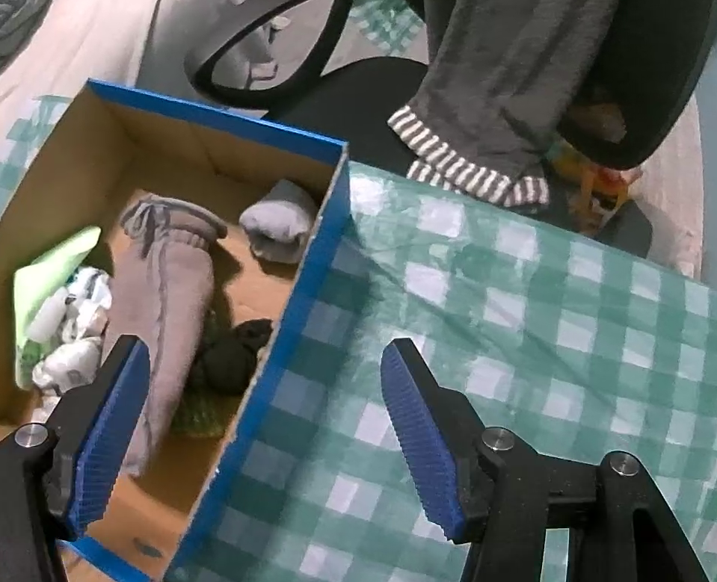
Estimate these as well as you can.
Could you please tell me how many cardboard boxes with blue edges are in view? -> There is one cardboard box with blue edges.
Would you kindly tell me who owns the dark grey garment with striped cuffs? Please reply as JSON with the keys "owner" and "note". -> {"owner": null, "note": "I can't tell who owns the garment from the photo."}
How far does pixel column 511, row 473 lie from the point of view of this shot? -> 8.4 centimeters
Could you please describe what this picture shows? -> A gripper with two blue-padded fingers is above a checked tablecloth and an open cardboard box holding cloth items, with a black chair behind.
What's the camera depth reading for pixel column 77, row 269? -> 31.9 centimeters
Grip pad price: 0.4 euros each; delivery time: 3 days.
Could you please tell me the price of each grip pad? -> 0.4 euros each.
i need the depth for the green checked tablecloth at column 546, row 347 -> 35.5 centimeters
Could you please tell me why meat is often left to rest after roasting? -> Resting lets the juices settle back into the meat, so it stays moister when sliced.
